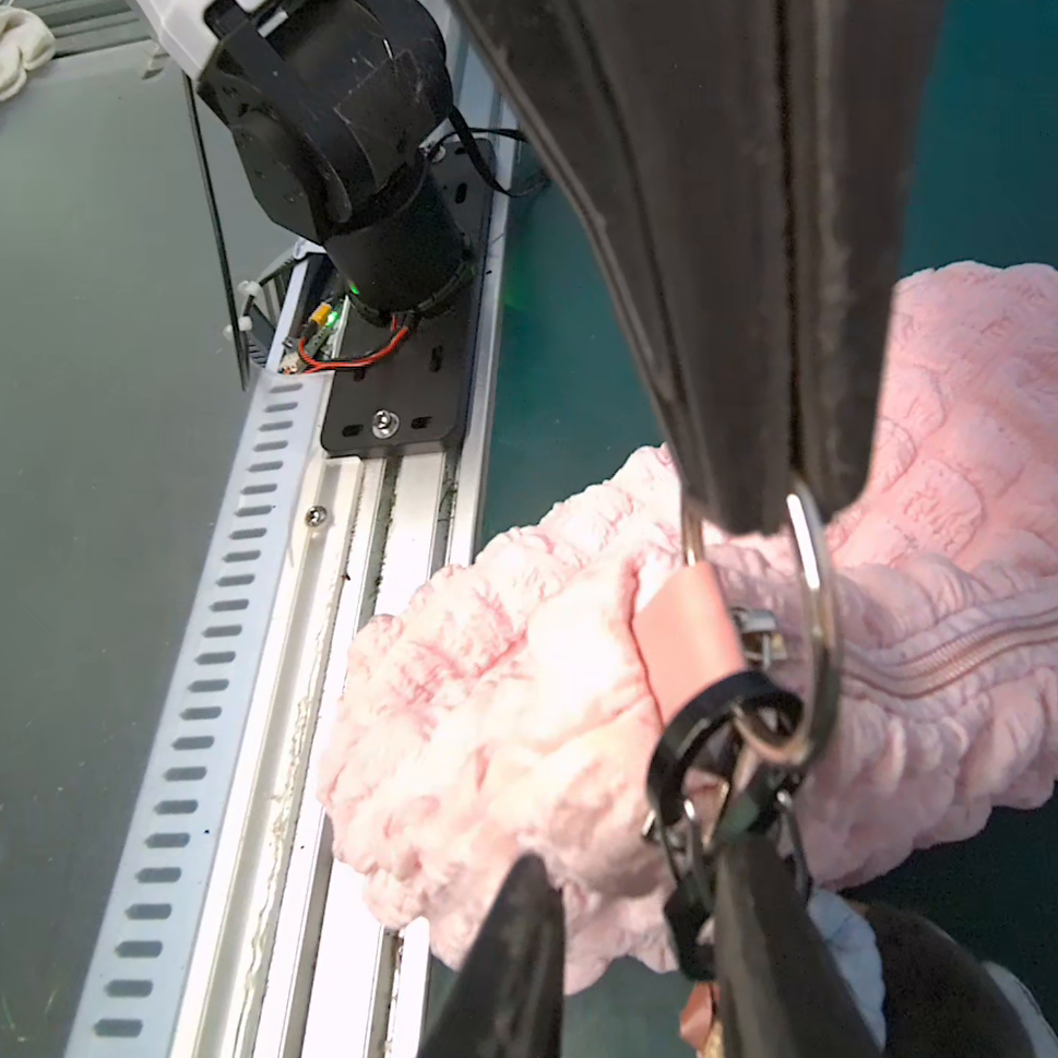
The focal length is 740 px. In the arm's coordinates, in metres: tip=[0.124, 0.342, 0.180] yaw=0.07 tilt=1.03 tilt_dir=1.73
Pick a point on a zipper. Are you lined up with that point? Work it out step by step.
Zipper: pixel (954, 658)
Going straight down, the gripper lands at: (662, 921)
Error right in the picture: about 0.064 m
Error up in the picture: about 0.053 m
Picture right, in the arm's axes = (cos(yaw), sin(yaw)) = (cos(0.07), sin(0.07)) = (0.998, 0.070)
Picture up, in the arm's axes = (-sin(yaw), cos(yaw)) = (-0.070, 0.998)
Move = error right * picture right + error up * picture up = 0.064 * (0.998, 0.070) + 0.053 * (-0.070, 0.998) = (0.060, 0.057) m
New position = tip + move = (0.124, 0.342) + (0.060, 0.057) = (0.184, 0.399) m
Distance to move = sqrt(0.060^2 + 0.057^2) = 0.083 m
Lined up (within 0.02 m)? 0.083 >= 0.02, so no
